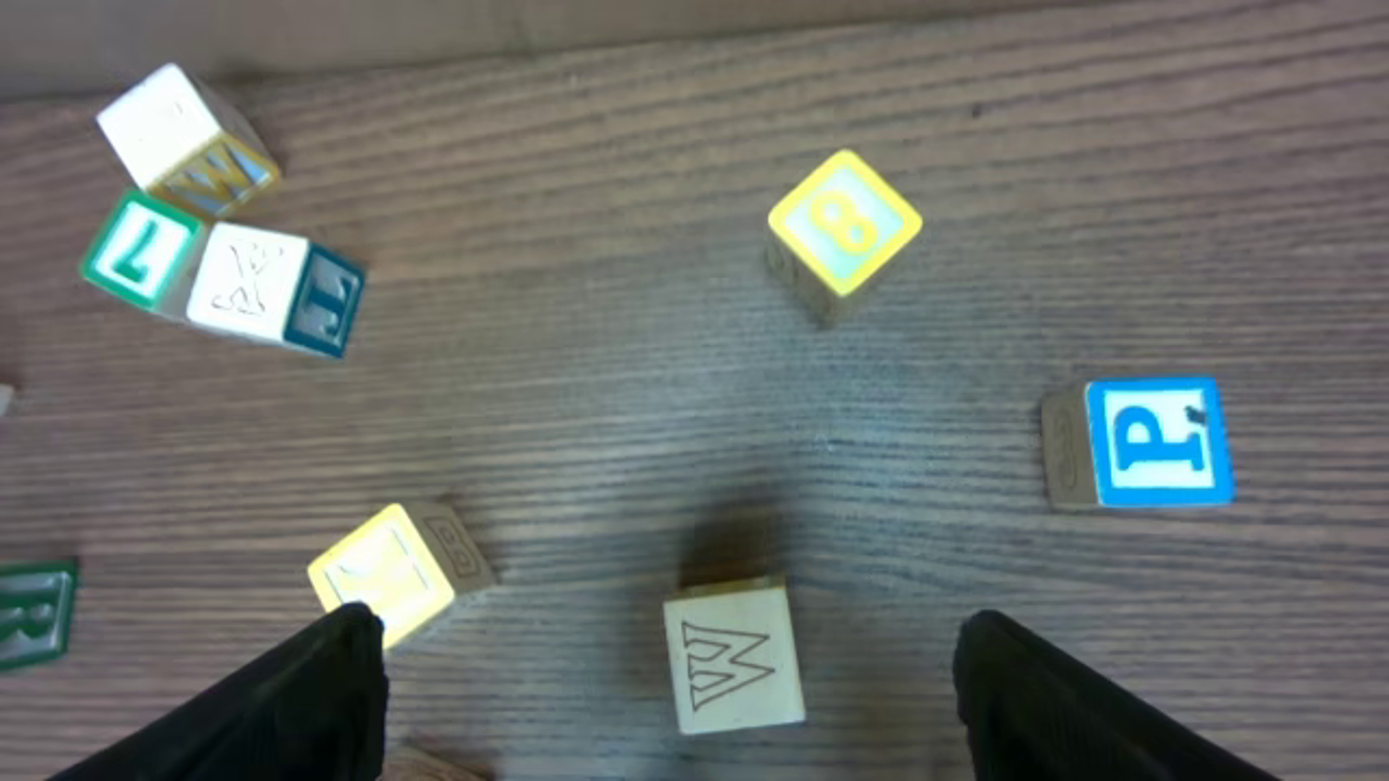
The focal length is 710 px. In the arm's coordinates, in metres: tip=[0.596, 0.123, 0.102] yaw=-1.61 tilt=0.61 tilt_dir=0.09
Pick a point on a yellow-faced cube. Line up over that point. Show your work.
Yellow-faced cube: pixel (391, 569)
Spot straight below the gripper: (716, 590)
Error right in the picture: about -0.081 m
Error up in the picture: about 0.003 m
Picture right, in the arm's axes = (cos(yaw), sin(yaw)) = (cos(-1.61), sin(-1.61)) = (-0.039, -0.999)
Picture up, in the arm's axes = (-sin(yaw), cos(yaw)) = (0.999, -0.039)
Move = error right * picture right + error up * picture up = -0.081 * (-0.039, -0.999) + 0.003 * (0.999, -0.039) = (0.006, 0.081) m
New position = tip + move = (0.596, 0.123) + (0.006, 0.081) = (0.602, 0.204) m
Distance to move = sqrt(0.006^2 + 0.081^2) = 0.081 m
Lined up before the move (within 0.02 m)? 0.081 >= 0.02, so no
